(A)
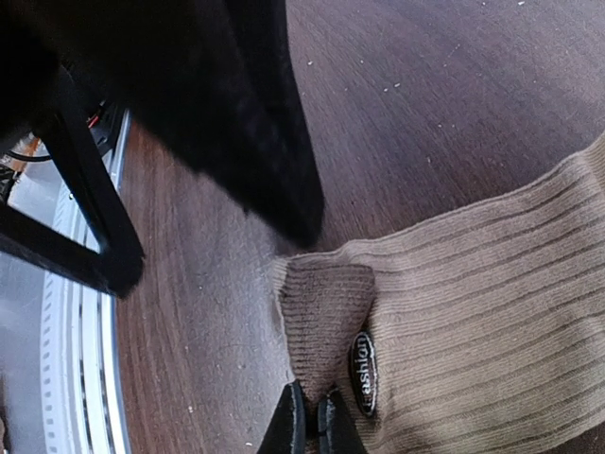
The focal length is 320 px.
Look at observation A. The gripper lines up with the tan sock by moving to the right.
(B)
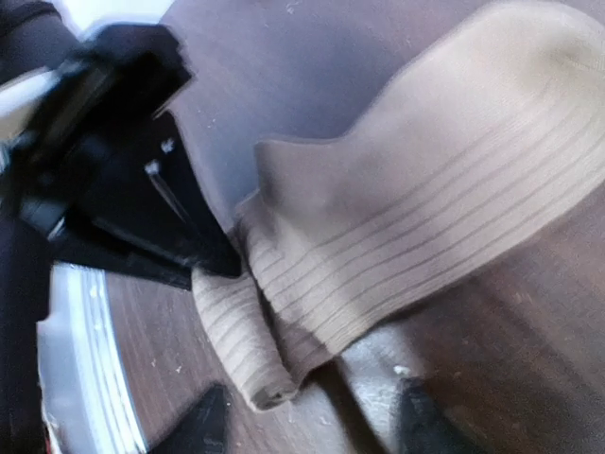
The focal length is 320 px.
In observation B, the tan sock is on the right.
